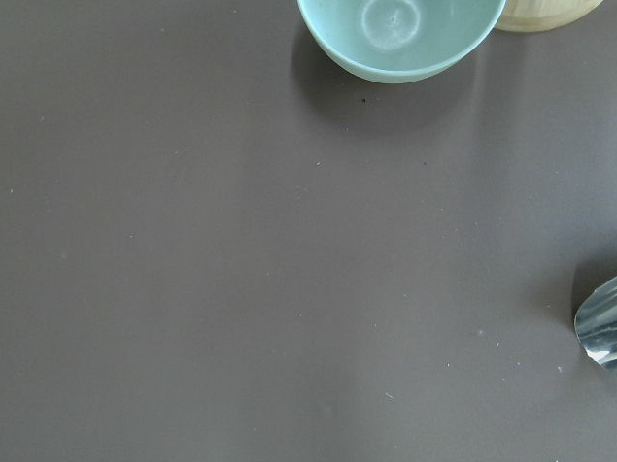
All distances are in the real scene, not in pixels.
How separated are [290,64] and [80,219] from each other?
0.201m

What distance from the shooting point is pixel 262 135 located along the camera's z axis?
1.114 ft

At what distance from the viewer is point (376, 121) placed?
33.2cm

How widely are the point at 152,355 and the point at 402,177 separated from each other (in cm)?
22.8

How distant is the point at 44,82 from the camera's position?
35.9 cm

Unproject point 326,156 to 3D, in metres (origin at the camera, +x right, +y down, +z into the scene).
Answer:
(0.014, -0.055, 0.334)

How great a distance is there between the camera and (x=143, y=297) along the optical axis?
33.9cm

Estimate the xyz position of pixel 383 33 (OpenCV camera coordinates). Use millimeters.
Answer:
(55, -146, 332)

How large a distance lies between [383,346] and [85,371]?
223mm

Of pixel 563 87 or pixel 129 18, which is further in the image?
pixel 129 18

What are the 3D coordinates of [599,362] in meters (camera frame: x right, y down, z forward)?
(0.197, 0.089, 0.302)

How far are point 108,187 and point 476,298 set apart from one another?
11.29 inches

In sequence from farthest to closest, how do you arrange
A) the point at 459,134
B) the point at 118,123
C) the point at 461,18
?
1. the point at 118,123
2. the point at 459,134
3. the point at 461,18

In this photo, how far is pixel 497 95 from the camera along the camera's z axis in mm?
326

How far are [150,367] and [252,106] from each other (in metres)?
0.211

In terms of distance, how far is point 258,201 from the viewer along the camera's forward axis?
0.336 m

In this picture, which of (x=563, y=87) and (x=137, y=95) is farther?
(x=137, y=95)

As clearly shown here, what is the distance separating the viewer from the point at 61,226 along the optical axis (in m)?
0.349

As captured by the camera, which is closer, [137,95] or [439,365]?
[439,365]

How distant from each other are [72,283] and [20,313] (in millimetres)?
47

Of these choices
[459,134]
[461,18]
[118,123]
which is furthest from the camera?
[118,123]

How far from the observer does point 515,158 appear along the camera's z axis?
0.321 meters

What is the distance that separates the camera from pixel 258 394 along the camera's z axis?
1.070ft
